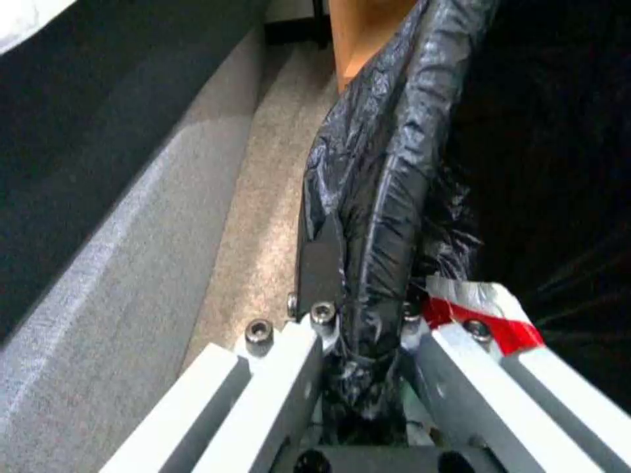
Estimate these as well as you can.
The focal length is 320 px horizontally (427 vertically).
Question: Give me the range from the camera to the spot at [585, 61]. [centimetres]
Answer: 16.4 cm

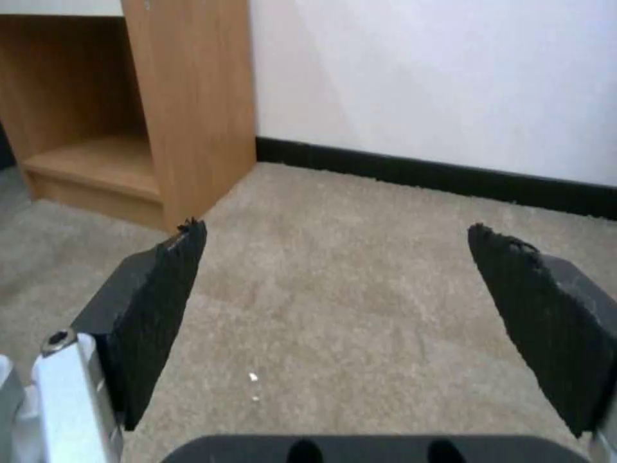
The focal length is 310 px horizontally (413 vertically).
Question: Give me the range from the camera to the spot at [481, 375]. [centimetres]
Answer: 36.9 cm

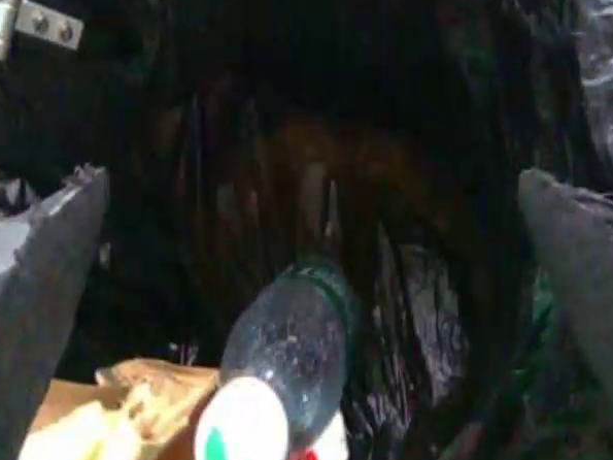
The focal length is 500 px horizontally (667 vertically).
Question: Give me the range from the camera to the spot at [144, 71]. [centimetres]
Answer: 25.6 cm

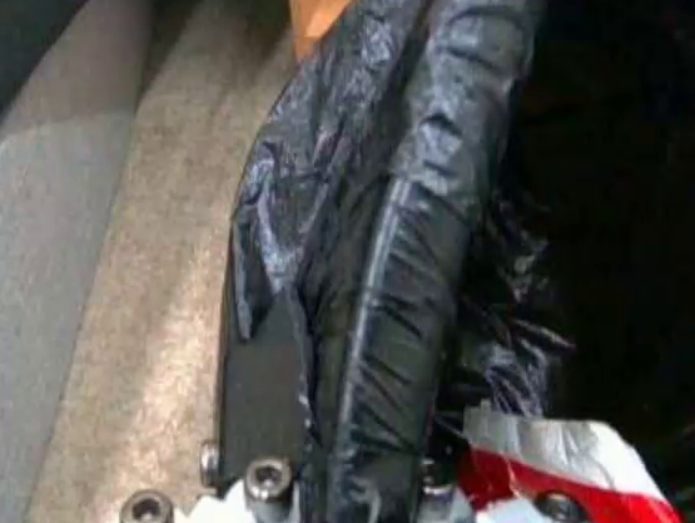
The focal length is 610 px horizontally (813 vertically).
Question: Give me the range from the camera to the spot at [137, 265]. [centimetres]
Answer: 55.7 cm

